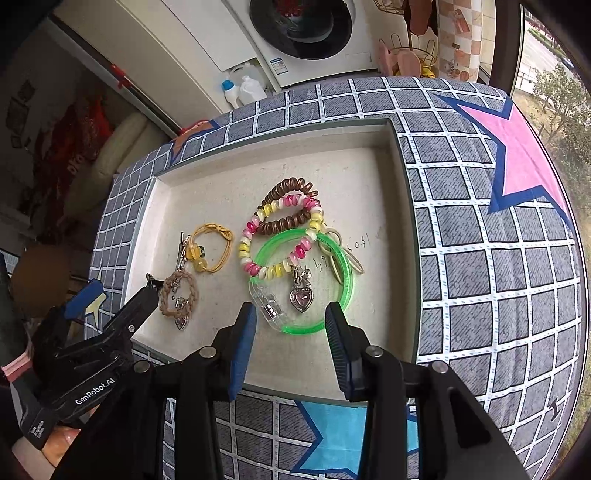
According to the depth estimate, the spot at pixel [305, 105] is 9 inches from the camera.
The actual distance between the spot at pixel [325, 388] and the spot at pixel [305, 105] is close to 12 inches.
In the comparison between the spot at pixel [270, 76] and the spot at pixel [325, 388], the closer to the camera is the spot at pixel [325, 388].
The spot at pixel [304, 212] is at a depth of 7 inches.
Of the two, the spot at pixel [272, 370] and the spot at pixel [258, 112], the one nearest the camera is the spot at pixel [272, 370].
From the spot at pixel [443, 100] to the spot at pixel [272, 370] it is 13 inches.
